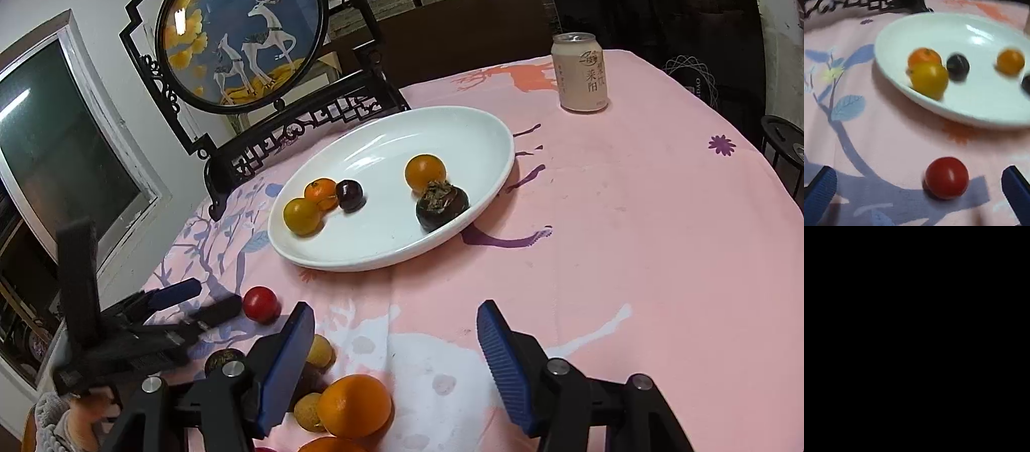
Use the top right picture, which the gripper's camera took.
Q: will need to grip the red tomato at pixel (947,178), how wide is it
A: Roughly 3.3 cm.
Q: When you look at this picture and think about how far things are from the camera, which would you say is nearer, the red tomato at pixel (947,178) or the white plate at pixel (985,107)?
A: The red tomato.
